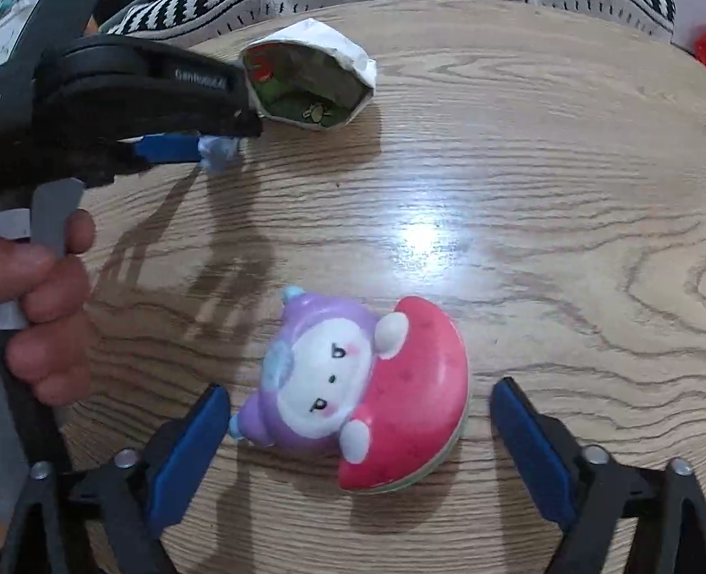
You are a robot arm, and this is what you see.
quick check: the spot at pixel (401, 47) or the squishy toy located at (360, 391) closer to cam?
The squishy toy located at (360, 391)
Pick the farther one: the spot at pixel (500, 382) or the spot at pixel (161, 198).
The spot at pixel (161, 198)
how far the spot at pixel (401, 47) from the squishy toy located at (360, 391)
Roughly 27.2 centimeters
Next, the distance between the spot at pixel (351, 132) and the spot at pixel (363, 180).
Roughly 4.3 centimeters
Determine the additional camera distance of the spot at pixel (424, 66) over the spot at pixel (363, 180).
Roughly 4.4 centimeters
